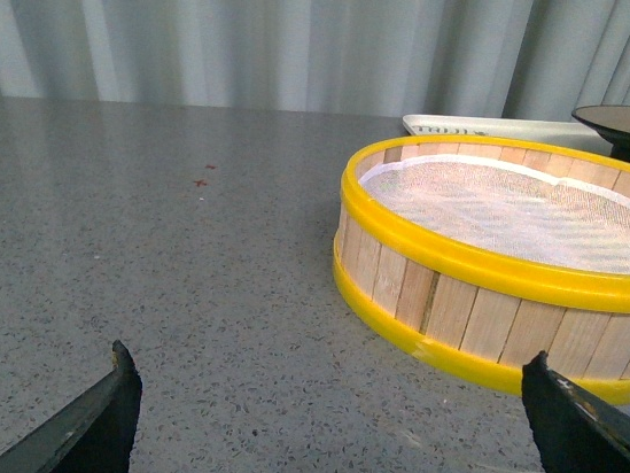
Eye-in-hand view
1. The steamer basket at (x=474, y=310) is to the right of the end effector, true?
A: No
B: Yes
B
2. what's the forward distance to the steamer basket at (x=474, y=310) from the fingertips along the approach axis
A: 26 cm
B: 6 cm
C: 16 cm
D: 9 cm
D
